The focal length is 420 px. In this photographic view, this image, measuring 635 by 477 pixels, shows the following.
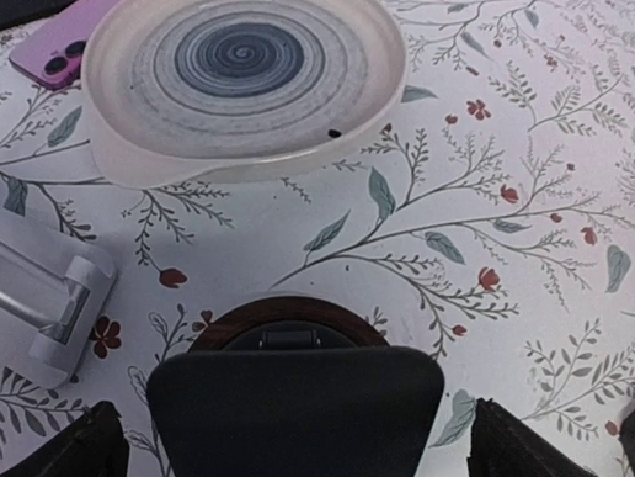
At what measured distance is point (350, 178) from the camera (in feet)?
0.670

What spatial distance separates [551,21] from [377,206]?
275mm

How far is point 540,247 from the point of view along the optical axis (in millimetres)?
198

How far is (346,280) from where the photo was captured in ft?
0.593

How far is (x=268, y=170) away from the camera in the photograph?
0.180m

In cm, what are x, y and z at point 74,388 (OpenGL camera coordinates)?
(-10.0, -6.4, -14.7)

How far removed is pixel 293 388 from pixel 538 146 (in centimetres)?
22.2

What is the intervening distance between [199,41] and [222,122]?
0.070 m

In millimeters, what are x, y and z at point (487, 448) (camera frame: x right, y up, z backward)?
(41, -50, -86)

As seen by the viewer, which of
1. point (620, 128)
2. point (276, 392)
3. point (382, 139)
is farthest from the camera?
point (620, 128)

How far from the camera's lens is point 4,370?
0.474ft

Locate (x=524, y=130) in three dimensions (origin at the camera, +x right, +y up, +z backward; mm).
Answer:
(129, 66, -233)

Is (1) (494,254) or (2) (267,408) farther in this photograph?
(1) (494,254)

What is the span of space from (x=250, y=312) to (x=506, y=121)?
0.619 feet

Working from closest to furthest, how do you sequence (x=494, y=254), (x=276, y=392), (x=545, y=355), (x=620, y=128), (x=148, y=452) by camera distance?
(x=276, y=392) < (x=148, y=452) < (x=545, y=355) < (x=494, y=254) < (x=620, y=128)

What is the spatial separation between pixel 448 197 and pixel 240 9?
177 mm

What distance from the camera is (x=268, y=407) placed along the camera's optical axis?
81 millimetres

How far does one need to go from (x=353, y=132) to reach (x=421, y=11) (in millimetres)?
168

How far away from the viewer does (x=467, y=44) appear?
266 mm

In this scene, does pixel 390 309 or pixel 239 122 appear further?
pixel 239 122

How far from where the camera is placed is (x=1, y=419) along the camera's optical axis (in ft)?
0.442

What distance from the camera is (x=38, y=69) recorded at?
0.213 m

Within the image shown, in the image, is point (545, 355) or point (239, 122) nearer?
point (545, 355)
